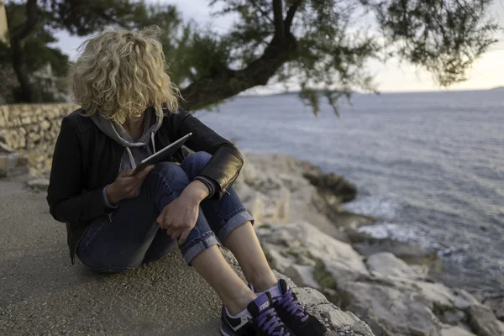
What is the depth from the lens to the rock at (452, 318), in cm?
482.0
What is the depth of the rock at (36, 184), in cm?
440.2
